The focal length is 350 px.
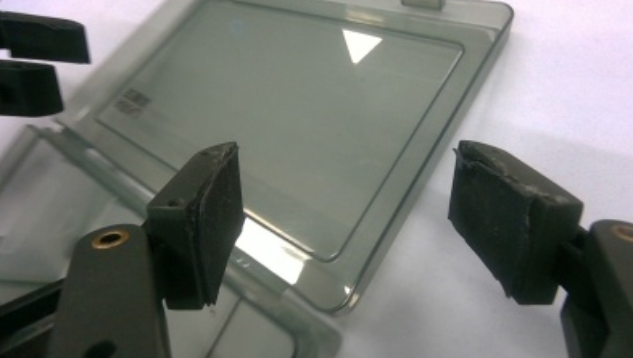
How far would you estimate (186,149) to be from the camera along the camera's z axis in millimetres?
197

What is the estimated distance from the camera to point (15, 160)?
191 mm

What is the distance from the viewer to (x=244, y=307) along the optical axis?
14.9 cm

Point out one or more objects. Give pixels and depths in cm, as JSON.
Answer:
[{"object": "lid", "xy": [303, 94], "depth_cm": 17.7}]

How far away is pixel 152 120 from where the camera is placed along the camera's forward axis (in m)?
0.22

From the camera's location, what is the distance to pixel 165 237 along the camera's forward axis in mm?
71

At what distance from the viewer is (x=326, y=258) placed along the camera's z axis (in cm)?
14.2

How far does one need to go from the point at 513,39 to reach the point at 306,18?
0.351ft

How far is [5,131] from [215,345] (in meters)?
0.27

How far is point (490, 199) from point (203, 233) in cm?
6.4

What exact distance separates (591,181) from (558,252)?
66 millimetres

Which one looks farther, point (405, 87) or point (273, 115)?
point (273, 115)

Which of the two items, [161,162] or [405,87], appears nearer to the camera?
[405,87]

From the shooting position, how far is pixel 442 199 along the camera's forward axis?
13.3 cm

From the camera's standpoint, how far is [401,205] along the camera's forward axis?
138 millimetres

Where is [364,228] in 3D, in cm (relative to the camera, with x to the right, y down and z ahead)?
(1.9, 2.0, 14.0)

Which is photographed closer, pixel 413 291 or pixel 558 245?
pixel 558 245

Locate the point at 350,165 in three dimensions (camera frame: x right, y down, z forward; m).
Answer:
(0.015, -0.006, 0.153)
